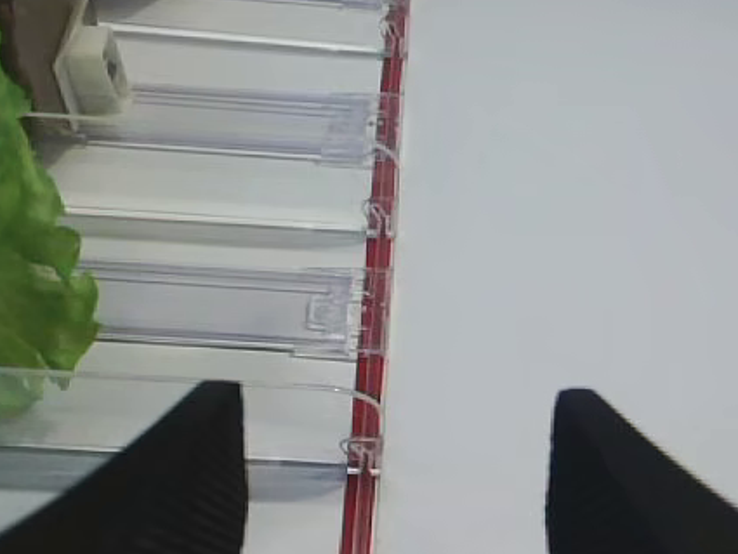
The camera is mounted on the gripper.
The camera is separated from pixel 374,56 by 43.1 centimeters.
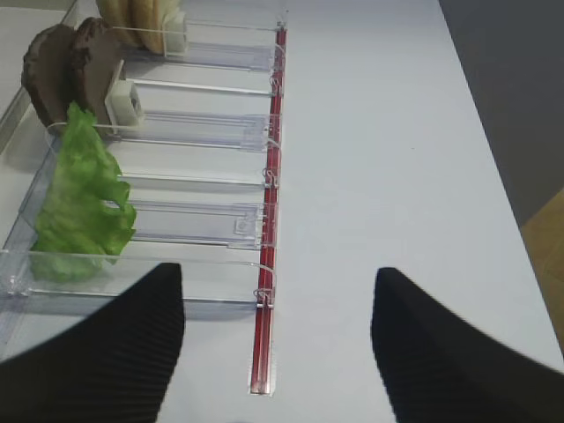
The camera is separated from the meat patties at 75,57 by 30.9 centimeters.
